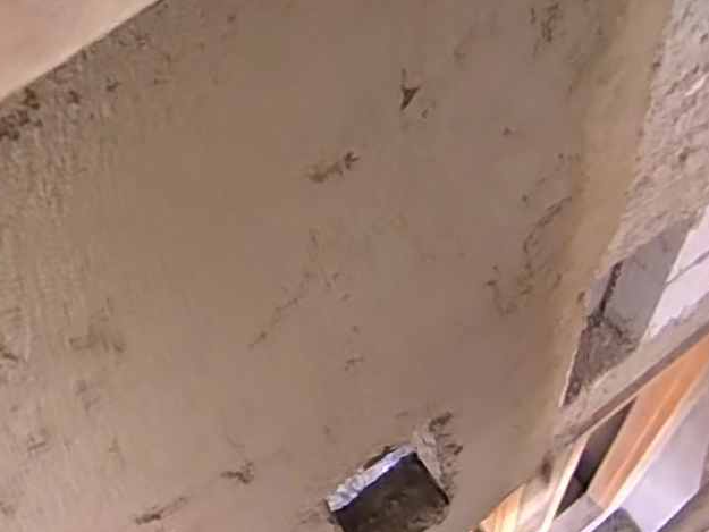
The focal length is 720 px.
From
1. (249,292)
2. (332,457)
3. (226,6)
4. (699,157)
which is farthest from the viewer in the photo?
(699,157)

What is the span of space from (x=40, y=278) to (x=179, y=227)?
0.189 feet

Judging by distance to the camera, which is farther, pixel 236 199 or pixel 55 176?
pixel 236 199

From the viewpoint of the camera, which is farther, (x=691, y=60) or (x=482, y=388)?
(x=482, y=388)

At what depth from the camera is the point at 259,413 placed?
48.3 cm

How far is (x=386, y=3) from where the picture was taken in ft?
1.005

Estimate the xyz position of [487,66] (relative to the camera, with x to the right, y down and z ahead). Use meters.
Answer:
(0.069, -0.102, 0.370)

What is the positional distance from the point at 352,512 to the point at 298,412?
24.09 inches

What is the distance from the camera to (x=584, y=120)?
1.558 feet

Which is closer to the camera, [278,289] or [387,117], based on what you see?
[387,117]

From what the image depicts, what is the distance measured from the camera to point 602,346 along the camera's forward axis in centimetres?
118.7

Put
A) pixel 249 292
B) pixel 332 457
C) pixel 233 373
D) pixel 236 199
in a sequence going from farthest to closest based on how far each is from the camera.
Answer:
pixel 332 457 → pixel 233 373 → pixel 249 292 → pixel 236 199

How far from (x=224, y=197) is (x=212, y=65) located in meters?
0.066

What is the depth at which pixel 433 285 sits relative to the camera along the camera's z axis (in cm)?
51.0

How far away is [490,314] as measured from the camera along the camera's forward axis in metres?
0.603

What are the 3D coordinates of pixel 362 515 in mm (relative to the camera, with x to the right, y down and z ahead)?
(14, 374, 1063)

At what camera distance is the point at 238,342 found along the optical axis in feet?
1.361

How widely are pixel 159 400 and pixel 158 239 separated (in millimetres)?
123

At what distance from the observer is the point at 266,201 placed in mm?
345

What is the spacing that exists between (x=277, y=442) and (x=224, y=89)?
31.6 centimetres

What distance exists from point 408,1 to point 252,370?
0.762ft

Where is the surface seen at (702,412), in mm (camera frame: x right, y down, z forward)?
(1082, 453, 2108)

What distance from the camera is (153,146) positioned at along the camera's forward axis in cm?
28.7
